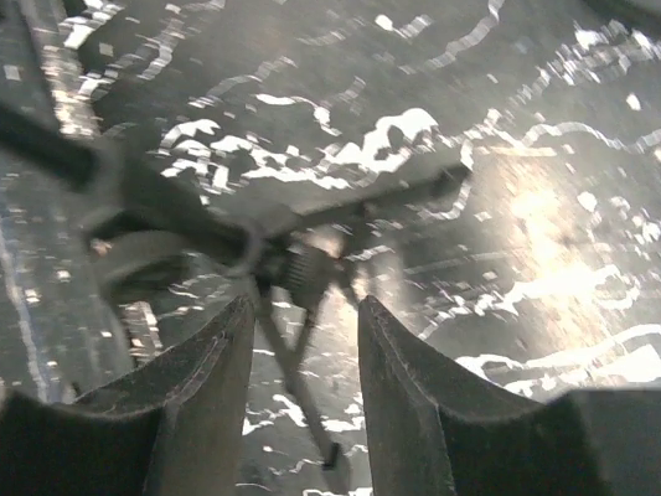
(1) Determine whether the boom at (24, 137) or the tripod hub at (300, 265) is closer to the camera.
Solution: The boom.
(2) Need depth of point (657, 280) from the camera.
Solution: Around 22.9 cm.
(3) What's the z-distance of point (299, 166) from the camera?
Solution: Around 27.4 cm.
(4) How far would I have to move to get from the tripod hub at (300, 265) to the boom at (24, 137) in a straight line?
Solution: Around 10.1 cm.
